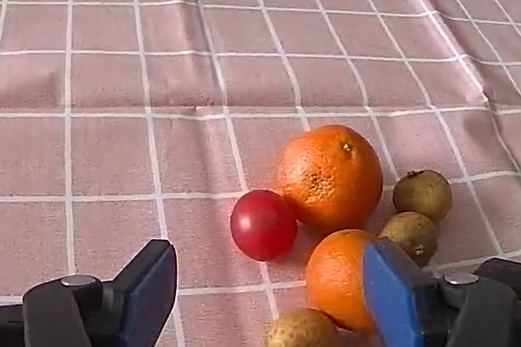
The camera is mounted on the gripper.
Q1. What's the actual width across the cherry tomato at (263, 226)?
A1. 2.5 centimetres

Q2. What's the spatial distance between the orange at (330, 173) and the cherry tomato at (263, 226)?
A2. 3.5 centimetres

